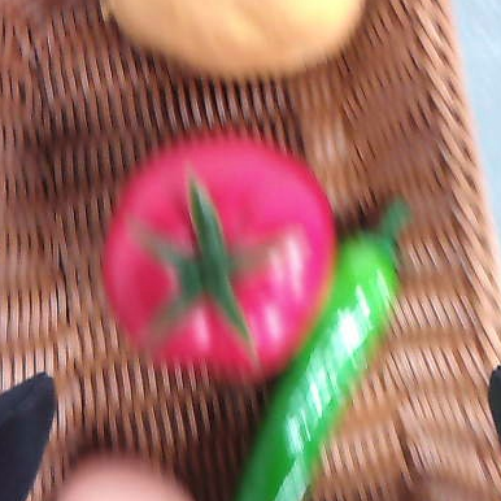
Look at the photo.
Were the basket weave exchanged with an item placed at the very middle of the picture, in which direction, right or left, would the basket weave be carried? right
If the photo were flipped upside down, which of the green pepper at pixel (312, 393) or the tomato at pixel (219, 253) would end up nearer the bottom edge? the tomato
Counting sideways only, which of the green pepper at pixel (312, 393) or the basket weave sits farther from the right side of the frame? the basket weave
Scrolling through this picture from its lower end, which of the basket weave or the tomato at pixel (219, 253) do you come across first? the tomato
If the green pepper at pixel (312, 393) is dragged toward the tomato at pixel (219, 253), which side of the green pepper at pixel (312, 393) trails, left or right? right
